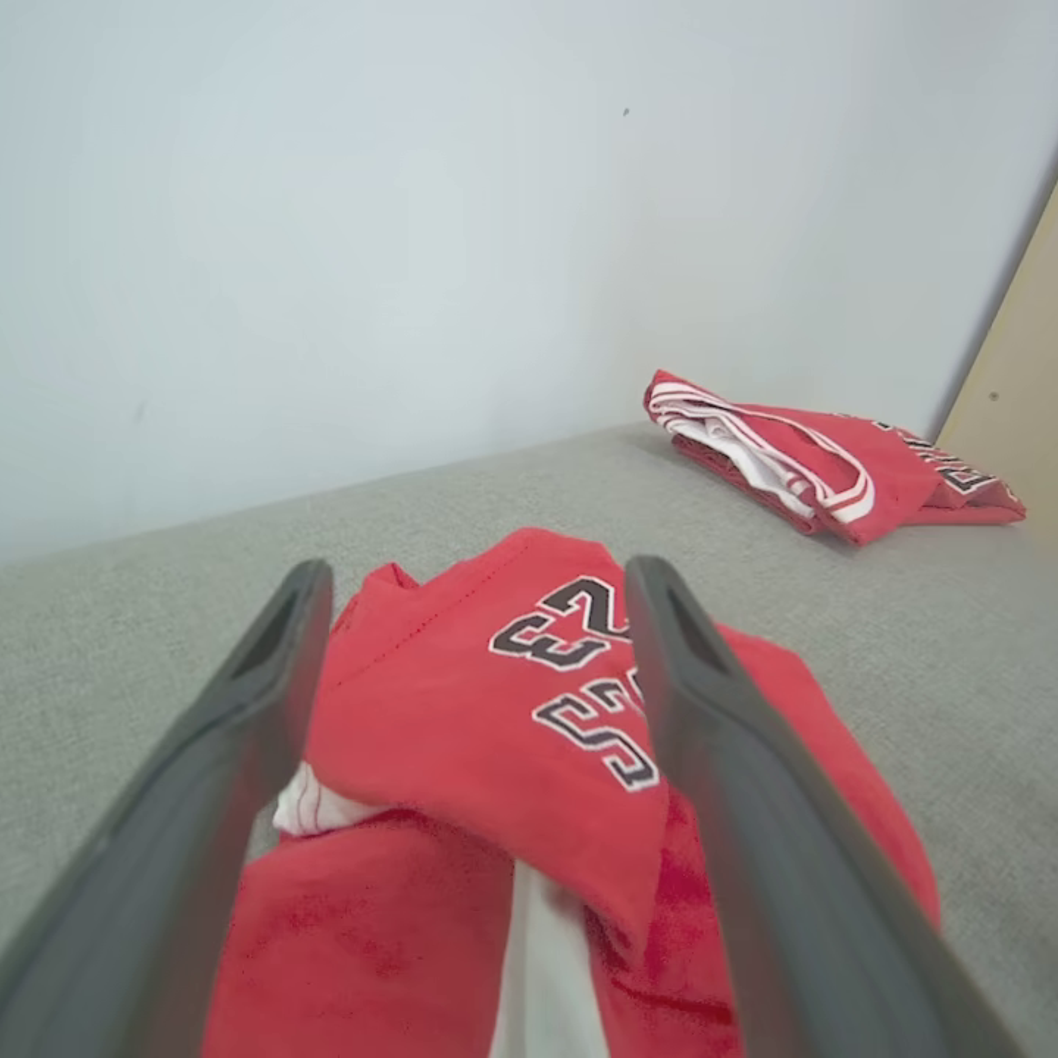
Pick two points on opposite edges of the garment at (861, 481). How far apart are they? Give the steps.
Physical size ≈ 22.9 cm
Endpoints: (674, 437), (1020, 519)
Size in the image = sqrt((1020 - 674)^2 + (519 - 437)^2) = 356 px
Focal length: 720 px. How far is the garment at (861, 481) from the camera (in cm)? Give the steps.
Distance from the camera = focal length * physical size / size in the image = 720 * 22.9 / 356 = 46.3 cm
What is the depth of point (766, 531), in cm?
39.7
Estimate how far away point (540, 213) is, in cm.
55.3
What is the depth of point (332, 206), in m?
0.46
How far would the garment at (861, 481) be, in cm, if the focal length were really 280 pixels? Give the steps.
Distance from the camera = focal length * physical size / size in the image = 280 * 22.9 / 356 = 18.0 cm
